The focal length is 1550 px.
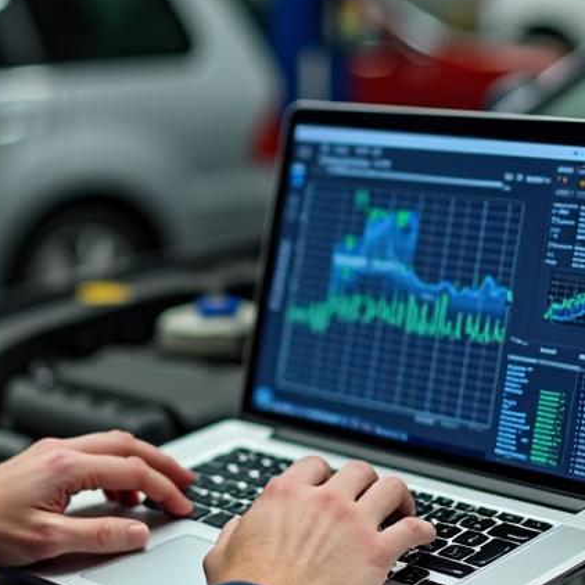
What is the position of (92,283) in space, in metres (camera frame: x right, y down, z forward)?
(-0.35, -0.02, 2.67)

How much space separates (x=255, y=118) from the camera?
233 inches

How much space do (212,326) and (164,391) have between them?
0.81 ft

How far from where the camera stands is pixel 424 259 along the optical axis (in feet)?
5.23

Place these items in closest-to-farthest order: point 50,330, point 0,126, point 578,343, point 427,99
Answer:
1. point 578,343
2. point 50,330
3. point 0,126
4. point 427,99

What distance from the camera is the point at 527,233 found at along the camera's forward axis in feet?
5.03

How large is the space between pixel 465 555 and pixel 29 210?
417cm

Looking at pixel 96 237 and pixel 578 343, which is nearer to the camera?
pixel 578 343

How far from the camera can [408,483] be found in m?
1.55

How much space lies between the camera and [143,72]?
18.8 feet

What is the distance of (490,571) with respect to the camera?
1349 millimetres

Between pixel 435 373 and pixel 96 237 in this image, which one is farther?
pixel 96 237

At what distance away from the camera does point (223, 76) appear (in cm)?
589

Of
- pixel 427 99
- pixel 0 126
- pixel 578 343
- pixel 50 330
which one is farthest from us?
pixel 427 99

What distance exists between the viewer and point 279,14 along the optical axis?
5509 millimetres

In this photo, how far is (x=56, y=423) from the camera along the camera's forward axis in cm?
202

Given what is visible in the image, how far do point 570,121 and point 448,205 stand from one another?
0.15m

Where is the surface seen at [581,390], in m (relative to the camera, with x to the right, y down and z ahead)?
(0.27, 0.09, 1.48)

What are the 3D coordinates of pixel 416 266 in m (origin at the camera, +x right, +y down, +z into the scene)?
(0.13, -0.03, 1.60)

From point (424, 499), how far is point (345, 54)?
4.17m

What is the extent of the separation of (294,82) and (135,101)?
2.03 ft

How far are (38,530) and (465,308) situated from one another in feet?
1.57

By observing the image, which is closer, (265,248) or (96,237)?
(265,248)
